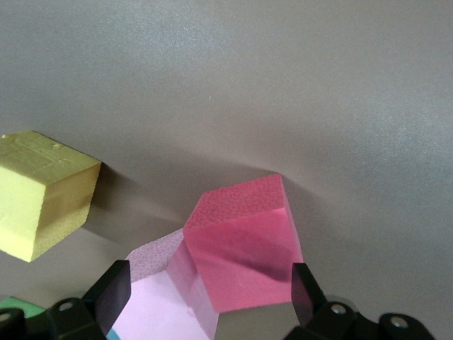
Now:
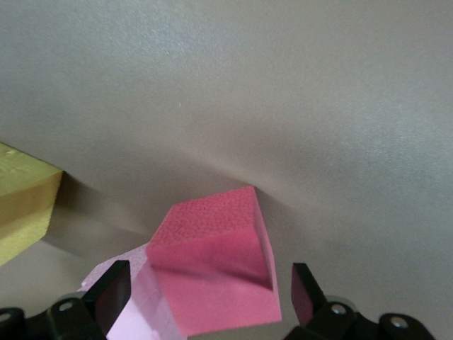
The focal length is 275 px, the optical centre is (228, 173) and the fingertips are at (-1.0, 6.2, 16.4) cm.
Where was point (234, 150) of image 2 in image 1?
[261, 140]
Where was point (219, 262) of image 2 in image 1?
[251, 241]
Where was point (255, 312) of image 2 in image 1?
[285, 290]
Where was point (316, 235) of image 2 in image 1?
[341, 221]
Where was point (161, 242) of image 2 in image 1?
[196, 224]
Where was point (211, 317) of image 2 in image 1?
[242, 295]
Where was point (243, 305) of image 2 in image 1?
[273, 284]
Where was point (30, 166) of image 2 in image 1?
[73, 158]
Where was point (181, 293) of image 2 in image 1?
[215, 271]
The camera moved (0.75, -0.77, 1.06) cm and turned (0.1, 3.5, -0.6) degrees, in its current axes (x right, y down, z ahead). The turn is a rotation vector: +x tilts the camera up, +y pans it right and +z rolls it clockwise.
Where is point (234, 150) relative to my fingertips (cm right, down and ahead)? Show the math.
Match in image 1: (261, 140)
Lens distortion: small
With the camera's turn undone = (261, 140) rotated by (-0.1, -3.5, 0.6) degrees = (244, 141)
Shift in x = 244 - 234 = 10 px
Pixels from centre = 244 - 228 = 16 px
Depth = (focal length * move right - pixels from centre * move ahead) / shift = (275 * 0.75 - 16 * 1.06) / 10 = (206.25 - 16.96) / 10 = 189.29 / 10 = 18.9 cm
Right of the camera = (x - centre x) * depth / focal length = (234 - 228) * 18.9 / 275 = 0.4 cm
Down from the camera = (y - centre y) * depth / focal length = (150 - 173) * 18.9 / 275 = -1.6 cm
Offset = (right, down, depth) - fingertips = (0.4, -1.6, 18.9) - (-1.0, 6.2, 16.4) = (1.4, -7.8, 2.5) cm
Between the fingers? no
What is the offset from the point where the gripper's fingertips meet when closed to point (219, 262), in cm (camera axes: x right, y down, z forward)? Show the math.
Match in image 1: (251, 241)
Lens distortion: small
With the camera's turn undone = (251, 241) rotated by (-0.1, -3.5, 0.6) degrees = (233, 241)
Shift in y = 241 - 262 = -21 px
Pixels from centre = 241 - 173 = 68 px
Depth = (focal length * move down - pixels from centre * move ahead) / shift = (275 * (-0.77) - 68 * 1.06) / (-21) = (-211.75 - 72.08) / (-21) = -283.83 / (-21) = 13.5 cm
Right of the camera = (x - centre x) * depth / focal length = (219 - 228) * 13.5 / 275 = -0.4 cm
Down from the camera = (y - centre y) * depth / focal length = (262 - 173) * 13.5 / 275 = 4.4 cm
Offset = (right, down, depth) - fingertips = (-0.4, 4.4, 13.5) - (-1.0, 6.2, 16.4) = (0.6, -1.8, -2.9) cm
Between the fingers? no
